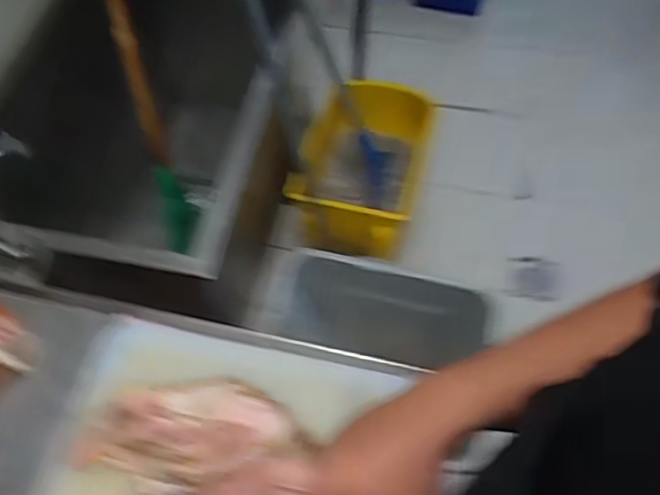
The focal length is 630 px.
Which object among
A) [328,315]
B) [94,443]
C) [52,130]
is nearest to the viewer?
[94,443]

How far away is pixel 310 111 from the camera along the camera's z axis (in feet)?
4.643

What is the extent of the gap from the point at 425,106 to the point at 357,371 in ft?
3.533

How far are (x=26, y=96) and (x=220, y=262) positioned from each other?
62.9 centimetres

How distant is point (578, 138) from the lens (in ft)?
6.008

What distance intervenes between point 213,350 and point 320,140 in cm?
90.6

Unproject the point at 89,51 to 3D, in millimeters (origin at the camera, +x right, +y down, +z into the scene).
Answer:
(-463, -376, 1162)

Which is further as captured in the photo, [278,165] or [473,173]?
[473,173]

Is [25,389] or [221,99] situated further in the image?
[221,99]

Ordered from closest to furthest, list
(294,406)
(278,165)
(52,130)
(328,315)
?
(294,406), (328,315), (52,130), (278,165)

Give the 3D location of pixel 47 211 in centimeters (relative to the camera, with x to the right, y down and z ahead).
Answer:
(-65.1, -8.3, 140.3)

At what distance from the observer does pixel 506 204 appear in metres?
1.703

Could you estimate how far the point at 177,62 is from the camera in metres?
1.218

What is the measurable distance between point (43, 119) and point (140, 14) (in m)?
0.346

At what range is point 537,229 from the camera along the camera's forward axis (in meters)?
1.675

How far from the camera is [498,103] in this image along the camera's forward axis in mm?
1879

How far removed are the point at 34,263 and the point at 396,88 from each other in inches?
37.16

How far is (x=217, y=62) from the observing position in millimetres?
1214

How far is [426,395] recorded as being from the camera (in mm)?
439

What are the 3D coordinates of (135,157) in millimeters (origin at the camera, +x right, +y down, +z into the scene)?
(-433, -201, 1361)

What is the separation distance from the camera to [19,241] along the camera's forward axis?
0.876 meters

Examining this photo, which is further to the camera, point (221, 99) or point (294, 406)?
point (221, 99)

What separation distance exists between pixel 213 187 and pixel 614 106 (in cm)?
122.3
